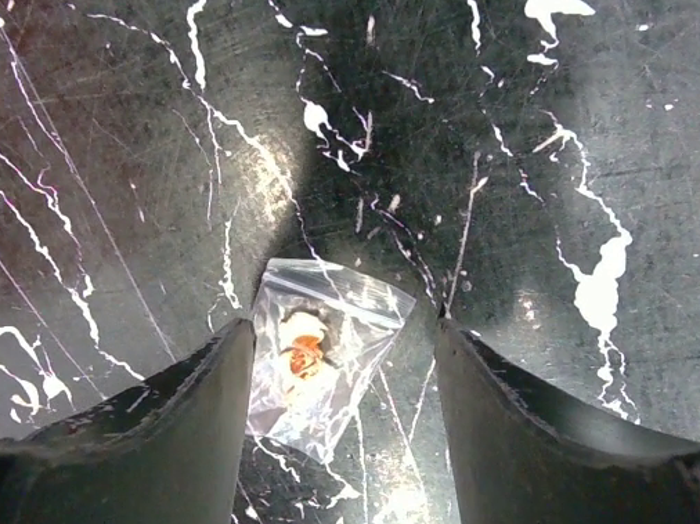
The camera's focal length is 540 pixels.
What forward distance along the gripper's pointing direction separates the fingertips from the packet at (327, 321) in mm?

7 millimeters

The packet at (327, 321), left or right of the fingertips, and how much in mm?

left 6 millimeters

